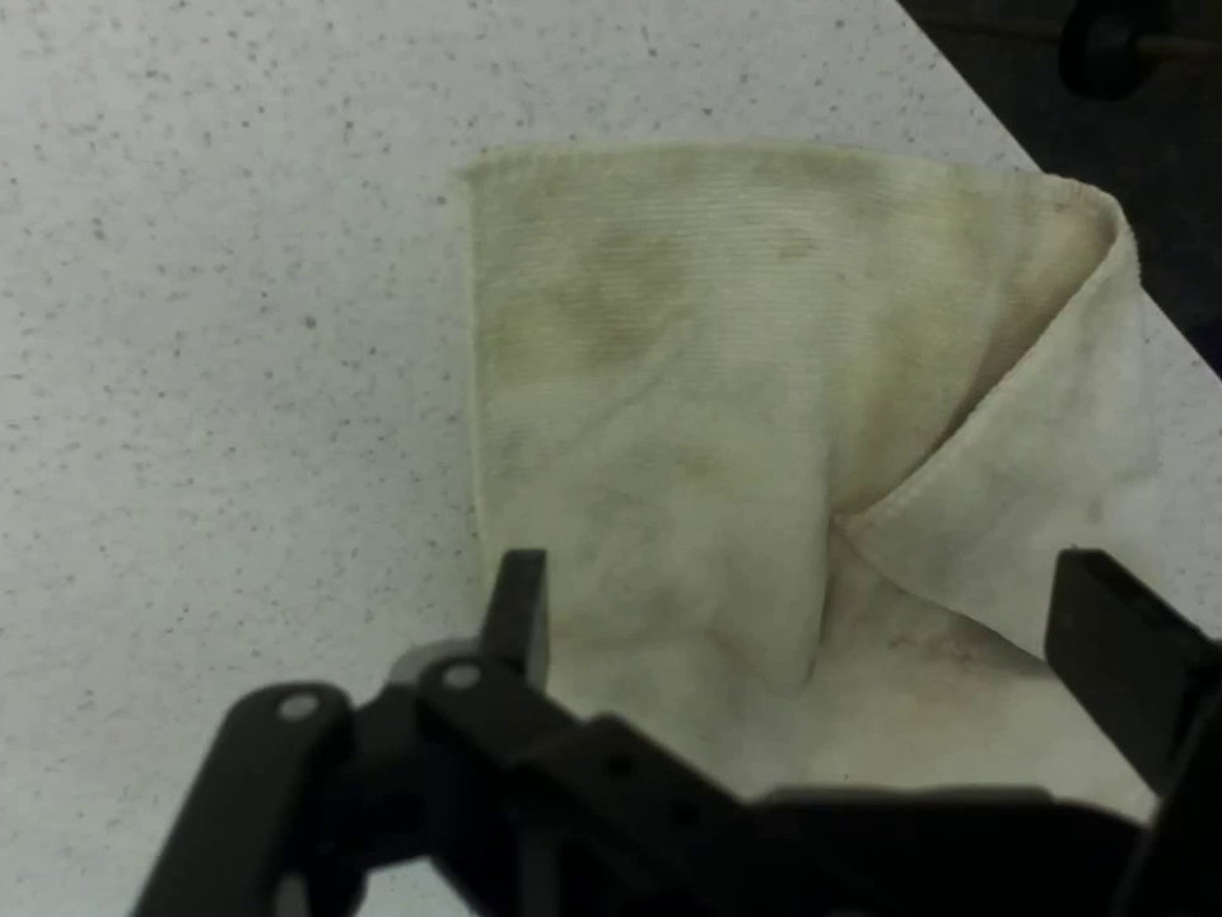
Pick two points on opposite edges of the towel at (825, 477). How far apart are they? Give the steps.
Real span ≈ 19.5 cm
Endpoints: (477, 470), (1151, 484)
Apparent span = √((1151 - 477)² + (484 - 470)²) = 674 px
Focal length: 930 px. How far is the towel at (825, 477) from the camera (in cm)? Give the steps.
Depth = focal length · real span / apparent span = 930 · 19.5 / 674 = 26.9 cm
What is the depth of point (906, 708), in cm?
31.6
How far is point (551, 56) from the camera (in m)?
0.21
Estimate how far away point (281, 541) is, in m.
0.26
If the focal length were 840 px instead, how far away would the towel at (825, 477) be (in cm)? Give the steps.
Depth = focal length · real span / apparent span = 840 · 19.5 / 674 = 24.3 cm
